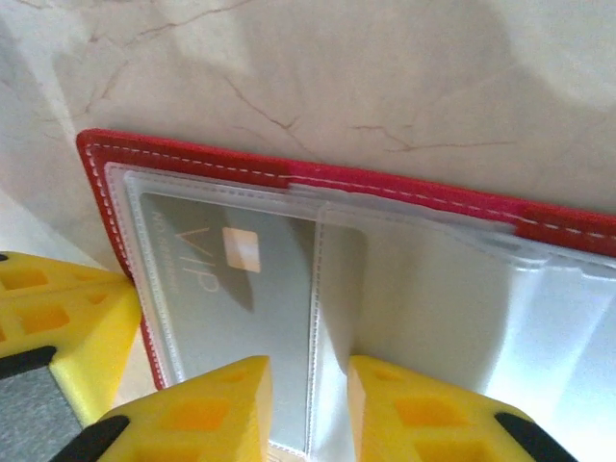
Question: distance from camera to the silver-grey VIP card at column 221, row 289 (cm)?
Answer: About 9.9cm from the camera.

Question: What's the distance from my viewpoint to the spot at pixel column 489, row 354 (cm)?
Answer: 7.6cm, roughly.

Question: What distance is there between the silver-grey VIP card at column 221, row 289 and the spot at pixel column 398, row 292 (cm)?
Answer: That's roughly 4.6cm.

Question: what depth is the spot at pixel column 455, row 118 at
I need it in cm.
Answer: Its depth is about 6.3cm.

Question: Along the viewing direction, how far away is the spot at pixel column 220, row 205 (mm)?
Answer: 86mm, roughly.

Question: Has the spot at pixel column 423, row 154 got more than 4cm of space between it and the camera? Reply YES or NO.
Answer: YES

